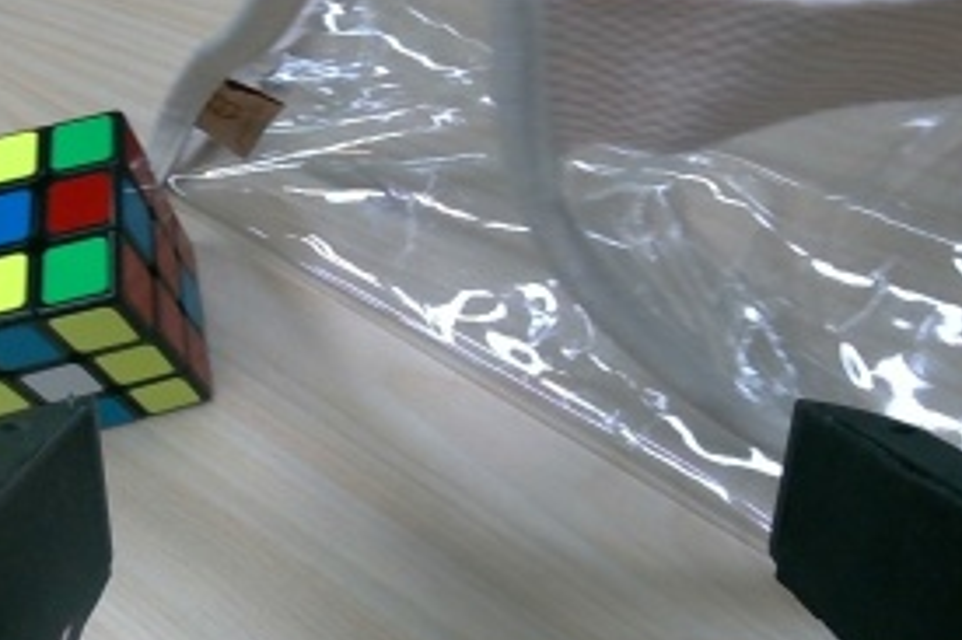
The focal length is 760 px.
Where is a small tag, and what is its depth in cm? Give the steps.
Position in the image: (239, 113)
Edge pixels: (214, 99), (264, 132)
Size in the image = √((264 − 214)² + (132 − 99)²) = 60 px
True size ≈ 1.6 cm
Depth = focal length × true size ÷ size in the image = 760 × 1.6 ÷ 60 = 20.3 cm
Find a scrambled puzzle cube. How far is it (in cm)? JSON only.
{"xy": [40, 313], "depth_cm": 15.8}
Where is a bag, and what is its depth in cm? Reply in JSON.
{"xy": [711, 187], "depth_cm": 21.4}
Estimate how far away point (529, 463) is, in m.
0.187
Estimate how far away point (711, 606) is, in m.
0.166
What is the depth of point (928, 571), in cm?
7.2
